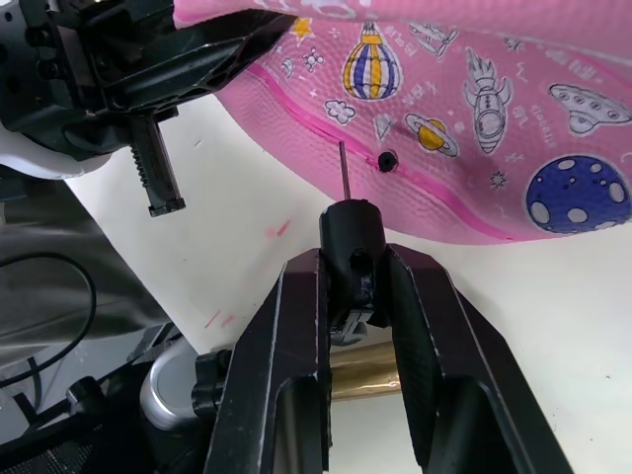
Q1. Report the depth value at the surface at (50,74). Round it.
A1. 11 cm.

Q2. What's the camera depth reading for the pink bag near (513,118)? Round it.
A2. 11 cm.

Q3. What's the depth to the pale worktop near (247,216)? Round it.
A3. 29 cm.

